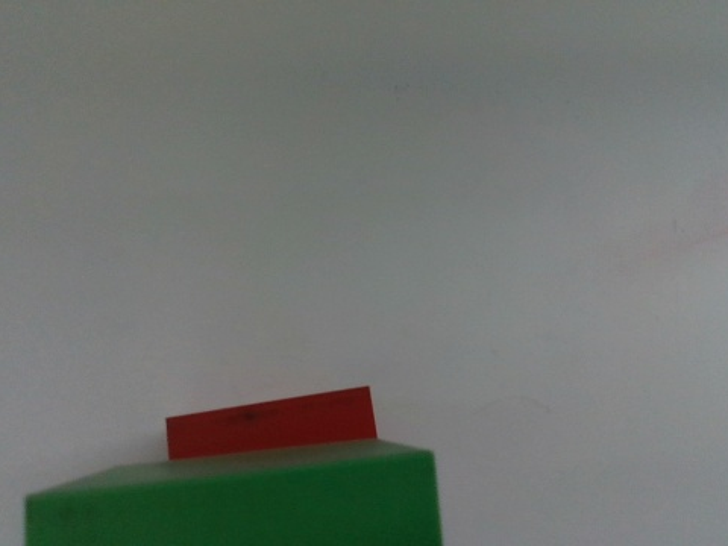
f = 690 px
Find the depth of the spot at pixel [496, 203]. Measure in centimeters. Somewhere near 21.6 cm.
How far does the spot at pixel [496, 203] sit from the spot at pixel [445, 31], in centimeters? It comes to 5.8 cm.
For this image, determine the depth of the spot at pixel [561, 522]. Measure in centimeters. 20.8 cm, roughly.
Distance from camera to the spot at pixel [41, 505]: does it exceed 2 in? yes
